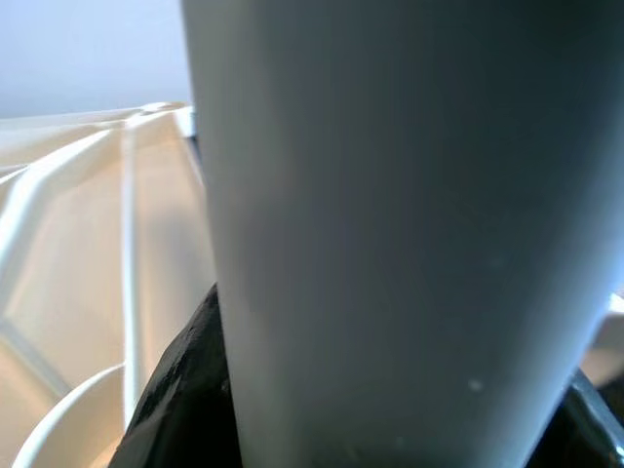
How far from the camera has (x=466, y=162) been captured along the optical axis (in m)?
0.043

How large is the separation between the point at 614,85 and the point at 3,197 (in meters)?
0.308

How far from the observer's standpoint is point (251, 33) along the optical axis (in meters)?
0.046

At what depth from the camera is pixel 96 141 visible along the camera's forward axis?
329mm

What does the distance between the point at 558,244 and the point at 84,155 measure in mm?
341

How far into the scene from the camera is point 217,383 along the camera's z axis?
2.42 inches

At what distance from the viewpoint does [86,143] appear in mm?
327

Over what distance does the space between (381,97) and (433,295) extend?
0.025 m

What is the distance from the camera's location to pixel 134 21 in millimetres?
406

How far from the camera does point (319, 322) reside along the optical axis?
0.051 meters

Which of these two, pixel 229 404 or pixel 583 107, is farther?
pixel 229 404

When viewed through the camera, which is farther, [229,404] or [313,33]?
[229,404]

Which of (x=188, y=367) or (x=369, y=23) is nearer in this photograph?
(x=369, y=23)

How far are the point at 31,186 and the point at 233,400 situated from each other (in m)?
0.272

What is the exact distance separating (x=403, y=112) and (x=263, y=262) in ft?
0.084

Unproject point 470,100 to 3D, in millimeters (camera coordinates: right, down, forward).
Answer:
(16, -13, 40)

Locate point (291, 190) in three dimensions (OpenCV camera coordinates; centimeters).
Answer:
(-0.2, -0.5, 4.6)

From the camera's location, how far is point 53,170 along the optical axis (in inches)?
11.31

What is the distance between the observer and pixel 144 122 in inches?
14.00

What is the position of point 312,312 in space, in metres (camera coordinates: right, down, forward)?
(0.000, 0.011, 0.051)
